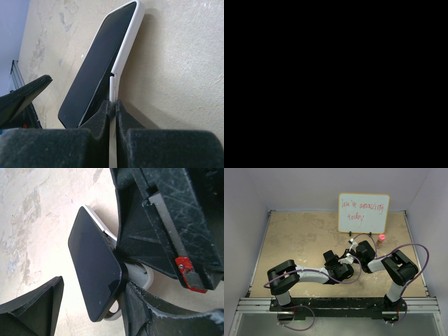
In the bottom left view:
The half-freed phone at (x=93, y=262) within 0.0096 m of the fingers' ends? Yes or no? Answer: No.
